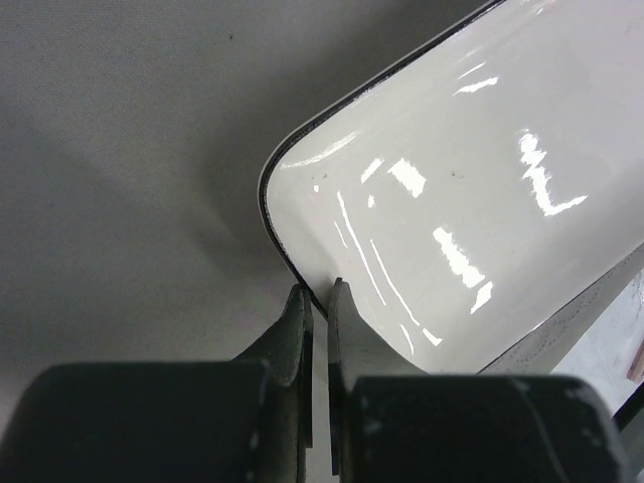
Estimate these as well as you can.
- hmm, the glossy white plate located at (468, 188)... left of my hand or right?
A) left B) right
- B
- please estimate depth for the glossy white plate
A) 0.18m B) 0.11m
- A
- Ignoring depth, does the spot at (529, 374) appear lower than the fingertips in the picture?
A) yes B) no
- A
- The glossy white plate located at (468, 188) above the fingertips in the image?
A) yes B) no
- A
